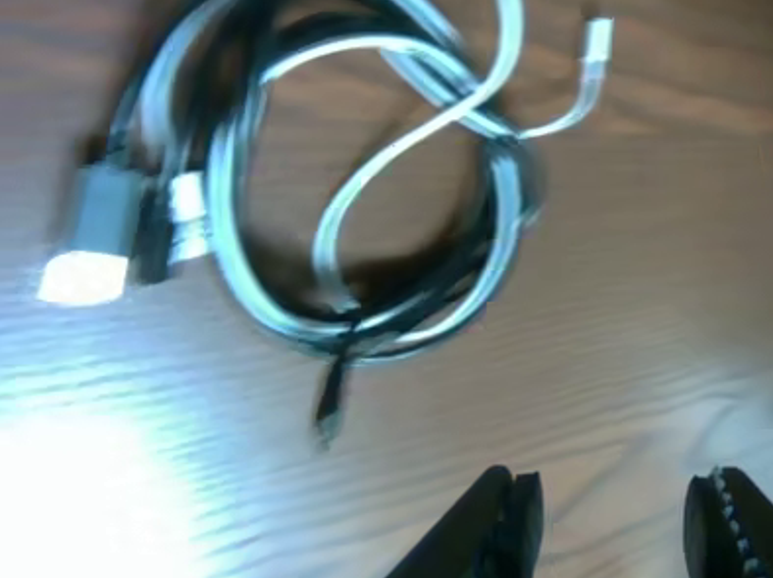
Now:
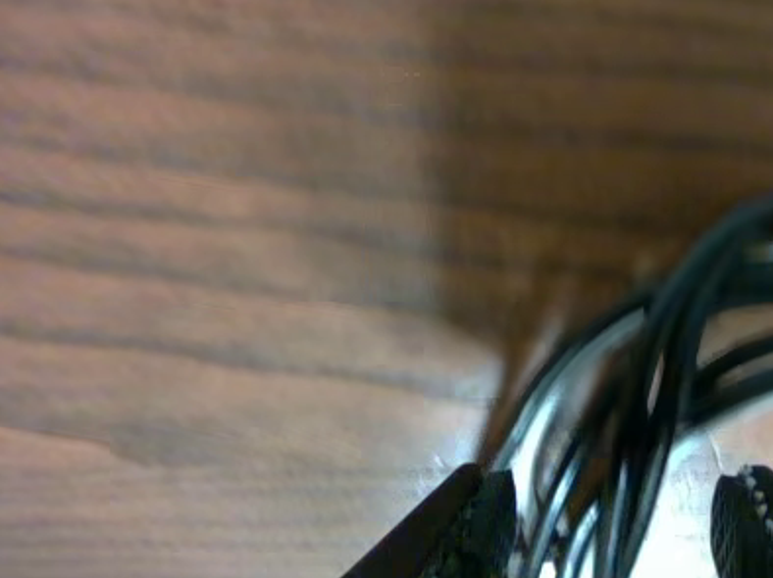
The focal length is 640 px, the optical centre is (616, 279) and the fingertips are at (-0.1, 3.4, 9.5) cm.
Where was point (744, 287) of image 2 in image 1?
out of view
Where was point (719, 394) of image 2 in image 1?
[289, 44]
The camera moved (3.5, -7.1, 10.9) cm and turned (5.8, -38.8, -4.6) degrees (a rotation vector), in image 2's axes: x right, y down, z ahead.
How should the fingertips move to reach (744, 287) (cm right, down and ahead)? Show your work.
Match in image 1: out of view, so can't triangulate
Estimated depth ≈ 10.9 cm
Right of the camera = (x − centre x) × depth / focal length = (744 − 616) × 10.9 / 640 = 2.2 cm
Down from the camera = (y − centre y) × depth / focal length = (287 − 279) × 10.9 / 640 = 0.1 cm
From the fingertips = (right, down, depth) − fingertips = (2.2, 0.1, 10.9) − (-0.1, 3.4, 9.5) = (2.3, -3.3, 1.4) cm
If I closed now, would that point be between the fingertips? no
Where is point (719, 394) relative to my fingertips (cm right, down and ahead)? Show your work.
Match in image 1: (289, 44)
Lens distortion: small
With the camera's turn undone = (289, 44) rotated by (-5.8, 38.8, 4.6) degrees = (766, 127)
Disparity in y = 127 − 394 = -267 px
Pixels from centre = 127 − 279 = -152 px
Depth = (focal length × move down − pixels from centre × move ahead) / disparity = (640 × (-7.1) − (-152) × 10.9) / (-267) = (-4544 − (-1656.8)) / (-267) = -2887.2 / (-267) = 10.8 cm
Right of the camera = (x − centre x) × depth / focal length = (719 − 616) × 10.8 / 640 = 1.7 cm
Down from the camera = (y − centre y) × depth / focal length = (394 − 279) × 10.8 / 640 = 1.9 cm
From the fingertips = (right, down, depth) − fingertips = (1.7, 1.9, 10.8) − (-0.1, 3.4, 9.5) = (1.8, -1.5, 1.3) cm
If I closed now, would that point be between the fingertips? no
